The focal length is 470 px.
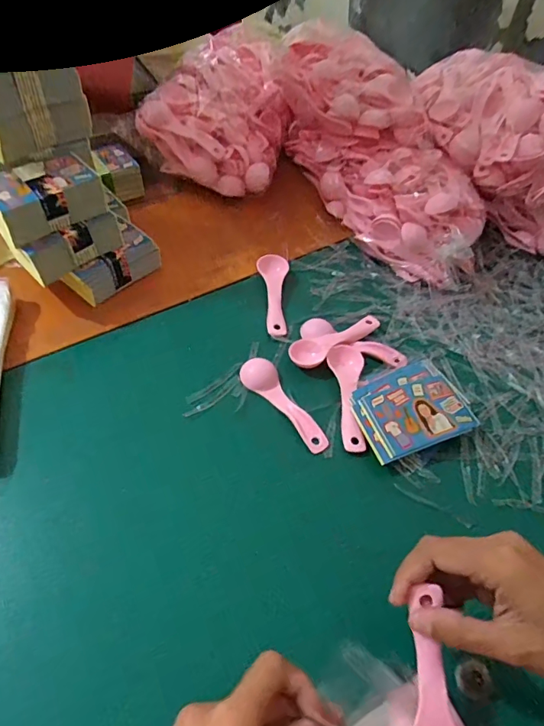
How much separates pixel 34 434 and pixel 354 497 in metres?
0.276

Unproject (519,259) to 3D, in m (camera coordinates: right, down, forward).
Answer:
(0.316, -0.132, 0.595)

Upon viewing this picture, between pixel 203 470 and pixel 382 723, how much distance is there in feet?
0.714

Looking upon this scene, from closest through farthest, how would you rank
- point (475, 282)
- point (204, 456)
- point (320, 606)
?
point (320, 606)
point (204, 456)
point (475, 282)

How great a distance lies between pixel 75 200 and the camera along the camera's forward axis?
42.8cm

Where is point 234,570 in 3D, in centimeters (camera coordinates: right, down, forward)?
(-3.1, 17.2, 38.7)

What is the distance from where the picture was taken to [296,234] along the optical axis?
596 mm

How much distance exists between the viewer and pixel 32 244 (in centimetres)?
42.0

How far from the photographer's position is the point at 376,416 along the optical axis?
41.9cm

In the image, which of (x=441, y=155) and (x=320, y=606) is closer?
(x=320, y=606)

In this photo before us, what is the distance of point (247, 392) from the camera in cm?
44.1

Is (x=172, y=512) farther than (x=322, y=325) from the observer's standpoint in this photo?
No

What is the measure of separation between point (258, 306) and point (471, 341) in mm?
237

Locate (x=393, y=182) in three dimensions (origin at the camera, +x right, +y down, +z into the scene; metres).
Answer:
(0.144, -0.213, 0.550)

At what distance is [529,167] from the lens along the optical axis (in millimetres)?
546

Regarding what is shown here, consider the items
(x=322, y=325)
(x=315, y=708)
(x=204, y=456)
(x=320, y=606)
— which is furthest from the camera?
(x=322, y=325)

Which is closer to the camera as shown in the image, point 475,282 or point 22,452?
point 22,452

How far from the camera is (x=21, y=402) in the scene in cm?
40.6

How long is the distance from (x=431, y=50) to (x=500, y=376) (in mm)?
1111

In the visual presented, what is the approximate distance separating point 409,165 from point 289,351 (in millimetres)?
271

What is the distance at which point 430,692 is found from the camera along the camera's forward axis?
0.265m

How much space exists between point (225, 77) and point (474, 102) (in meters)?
0.323

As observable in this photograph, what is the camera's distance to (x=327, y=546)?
15.14 inches
